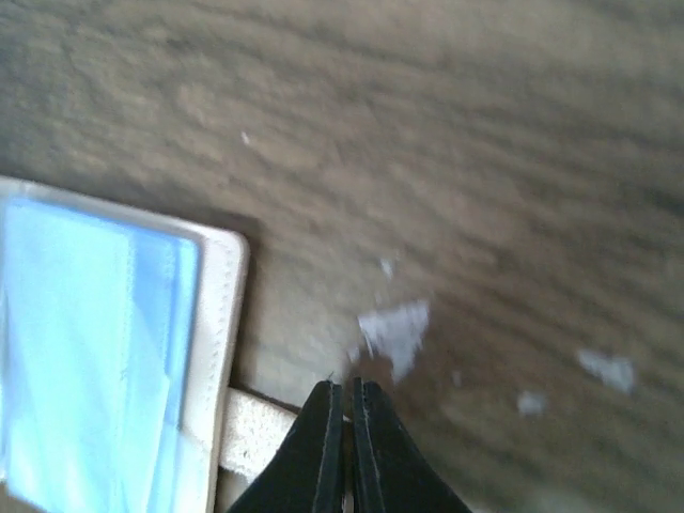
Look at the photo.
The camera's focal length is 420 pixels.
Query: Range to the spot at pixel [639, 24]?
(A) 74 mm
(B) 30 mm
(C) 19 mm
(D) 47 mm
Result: A
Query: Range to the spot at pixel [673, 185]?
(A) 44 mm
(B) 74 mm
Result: B
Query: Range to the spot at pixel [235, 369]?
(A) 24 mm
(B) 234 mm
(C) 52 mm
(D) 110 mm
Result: D
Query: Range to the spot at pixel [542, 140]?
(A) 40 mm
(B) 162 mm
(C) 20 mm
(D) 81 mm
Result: D
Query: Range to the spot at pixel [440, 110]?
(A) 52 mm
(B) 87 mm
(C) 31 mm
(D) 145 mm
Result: B
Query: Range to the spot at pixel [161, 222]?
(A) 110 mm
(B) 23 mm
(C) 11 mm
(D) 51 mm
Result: A
